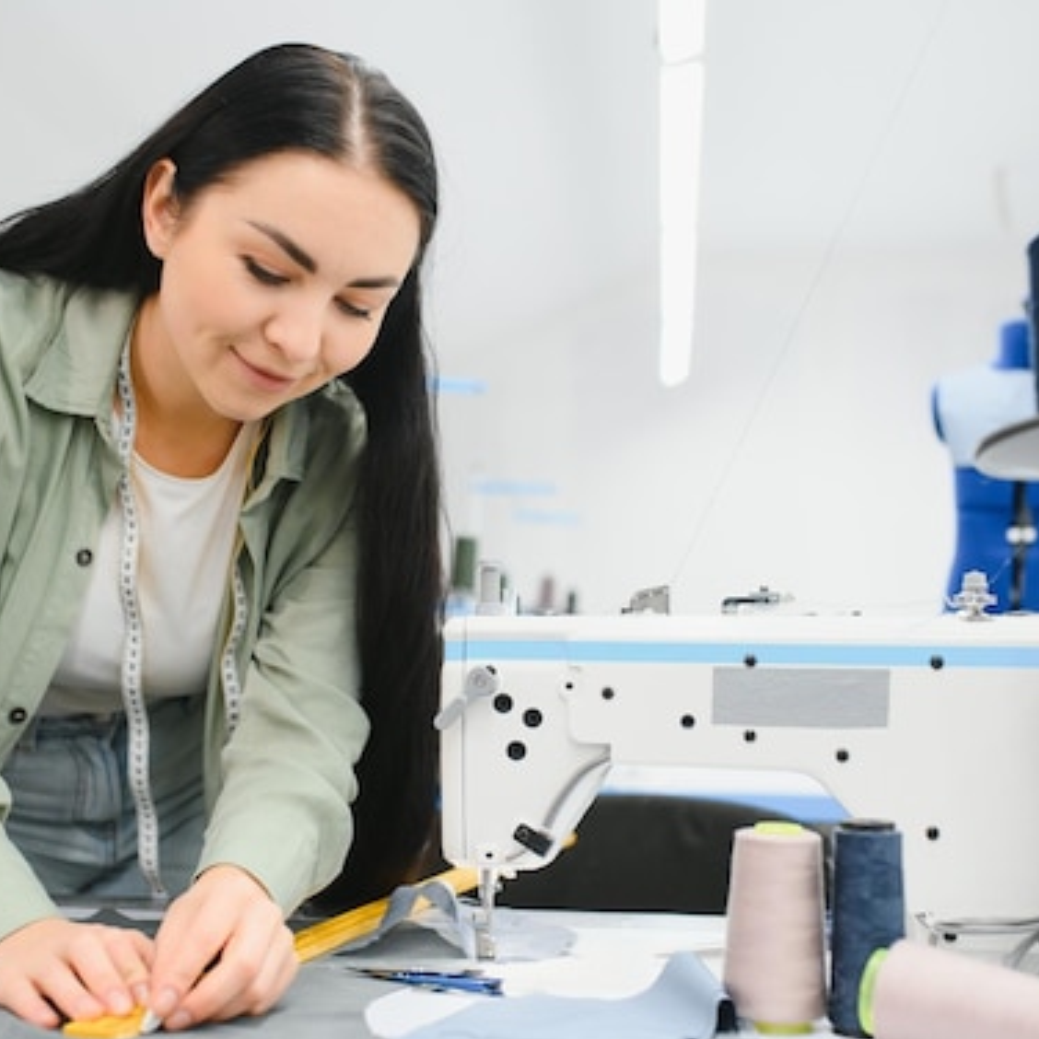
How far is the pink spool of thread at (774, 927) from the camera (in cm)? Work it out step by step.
Edges: (774, 821), (774, 1034)
Physical span: about 14.8 cm
Span in the image = 1034 - 821 = 213 px
Focal length: about 1310 px
Distance from the camera = focal length * physical span / span in the image = 1310 * 14.8 / 213 = 91.0 cm
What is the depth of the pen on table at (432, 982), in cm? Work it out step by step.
Edges: (361, 974), (502, 985)
Physical span: about 10.9 cm
Span in the image = sqrt((502 - 361)^2 + (985 - 974)^2) = 141 px
Distance from the camera = focal length * physical span / span in the image = 1310 * 10.9 / 141 = 101.3 cm
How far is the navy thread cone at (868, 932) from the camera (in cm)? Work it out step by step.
Edges: (869, 821), (865, 1038)
Physical span: about 14.9 cm
Span in the image = sqrt((869 - 865)^2 + (1038 - 821)^2) = 217 px
Distance from the camera = focal length * physical span / span in the image = 1310 * 14.9 / 217 = 89.9 cm
